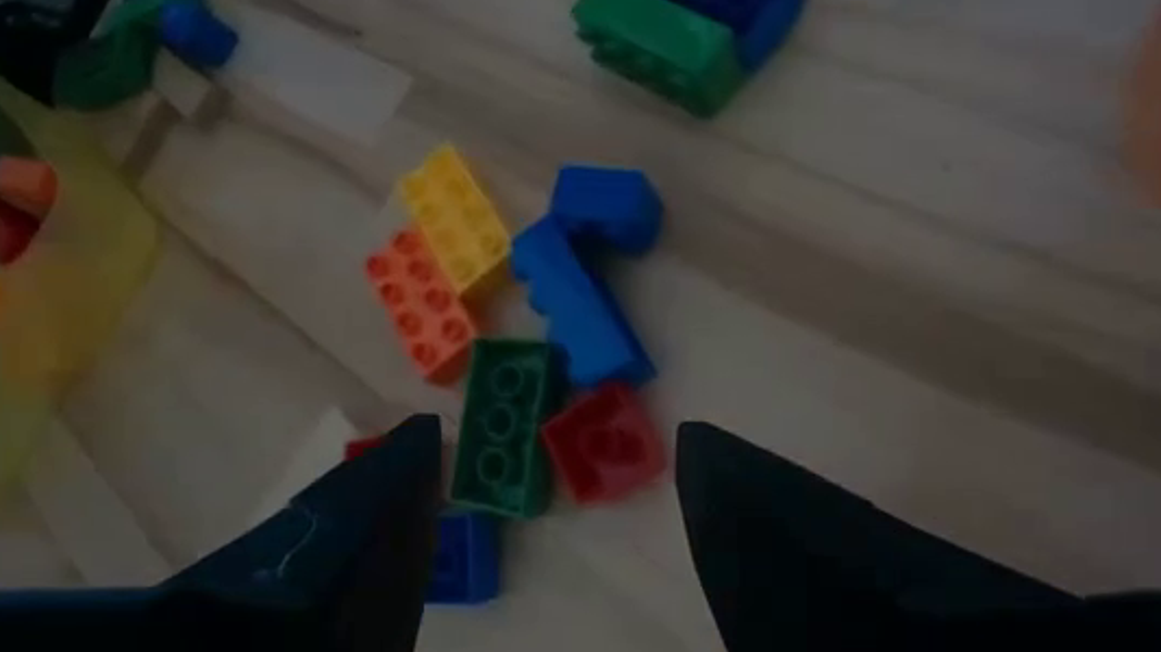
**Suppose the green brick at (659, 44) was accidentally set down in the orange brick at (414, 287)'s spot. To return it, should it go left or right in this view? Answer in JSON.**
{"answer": "right"}

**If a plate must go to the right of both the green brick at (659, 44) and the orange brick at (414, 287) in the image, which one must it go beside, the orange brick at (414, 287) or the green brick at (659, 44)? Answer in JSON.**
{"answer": "the green brick"}

